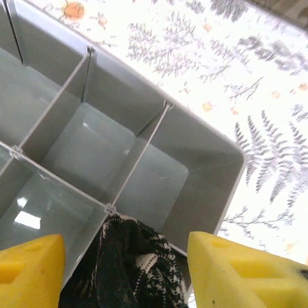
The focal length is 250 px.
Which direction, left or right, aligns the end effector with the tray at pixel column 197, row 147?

right

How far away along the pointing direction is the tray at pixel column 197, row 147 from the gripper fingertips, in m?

0.103

